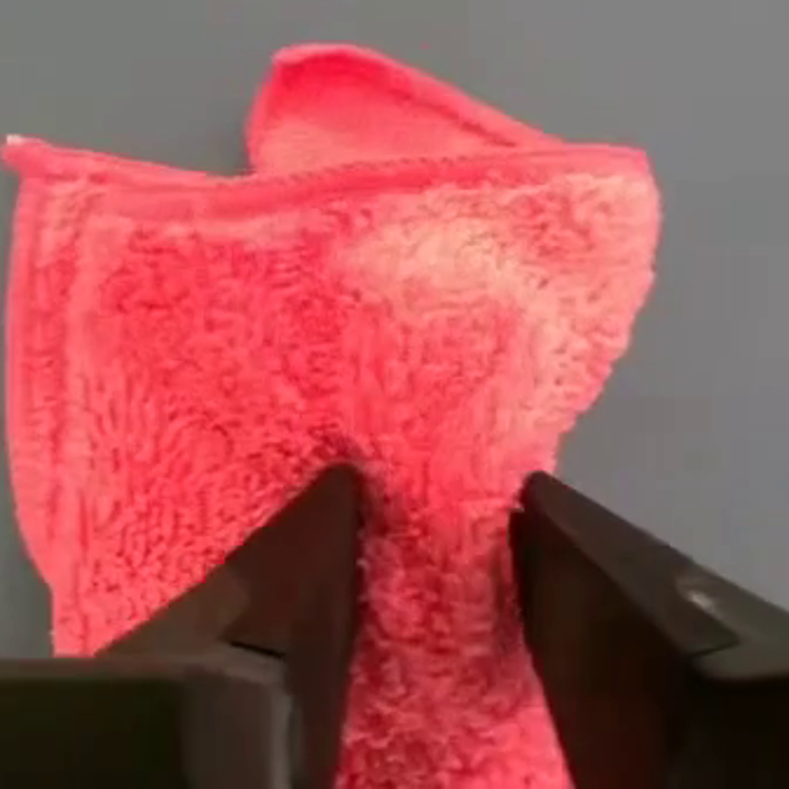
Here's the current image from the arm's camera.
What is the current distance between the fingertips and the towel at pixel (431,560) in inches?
0.3 inches
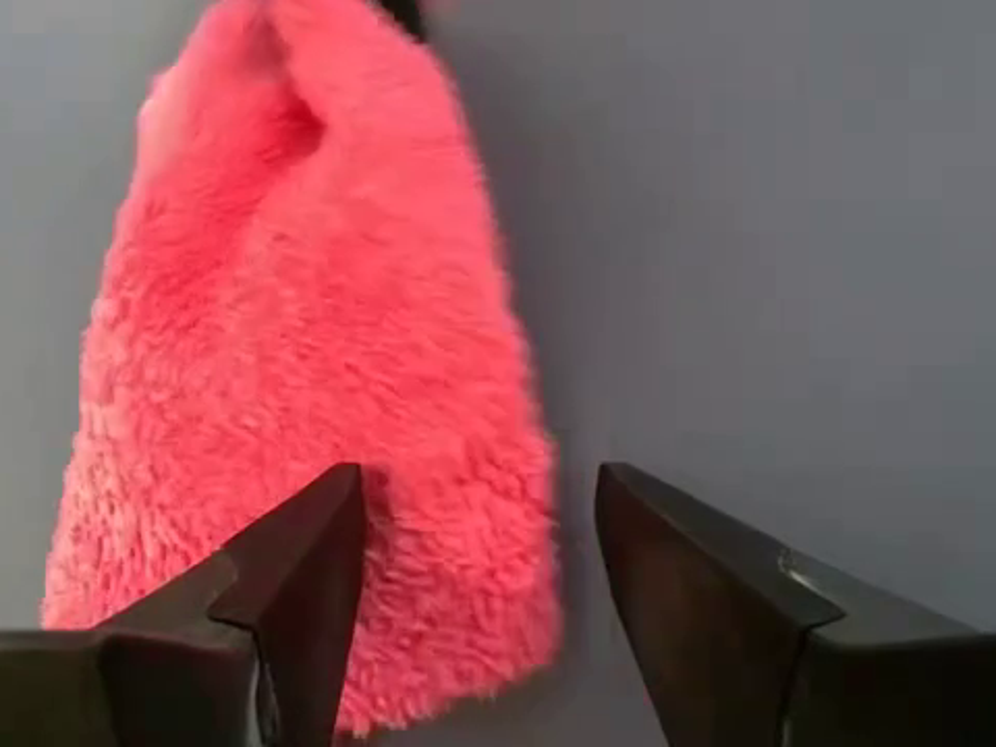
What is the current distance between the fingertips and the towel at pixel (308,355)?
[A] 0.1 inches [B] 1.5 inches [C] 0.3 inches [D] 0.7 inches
B
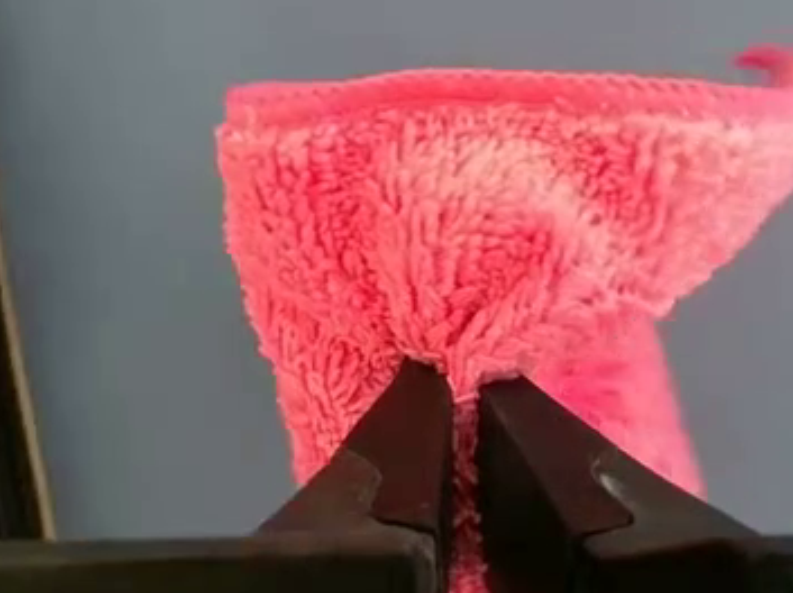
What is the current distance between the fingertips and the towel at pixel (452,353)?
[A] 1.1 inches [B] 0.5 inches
B
